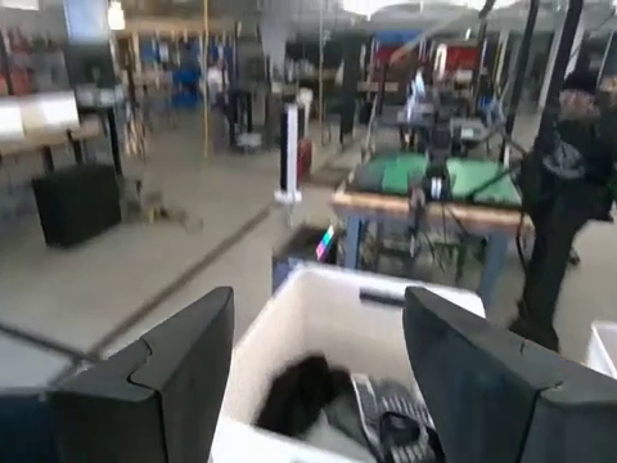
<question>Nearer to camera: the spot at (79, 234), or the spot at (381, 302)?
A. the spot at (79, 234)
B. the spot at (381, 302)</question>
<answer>B</answer>
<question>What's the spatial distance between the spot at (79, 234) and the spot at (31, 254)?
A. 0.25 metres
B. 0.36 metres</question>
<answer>B</answer>
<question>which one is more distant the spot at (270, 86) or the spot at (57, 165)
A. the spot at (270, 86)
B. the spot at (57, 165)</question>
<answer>A</answer>
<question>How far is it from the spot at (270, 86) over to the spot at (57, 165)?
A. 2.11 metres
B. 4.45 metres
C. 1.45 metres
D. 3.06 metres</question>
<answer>D</answer>
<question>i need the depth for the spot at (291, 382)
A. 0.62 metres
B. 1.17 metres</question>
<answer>A</answer>
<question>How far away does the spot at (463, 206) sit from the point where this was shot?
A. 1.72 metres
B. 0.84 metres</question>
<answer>A</answer>
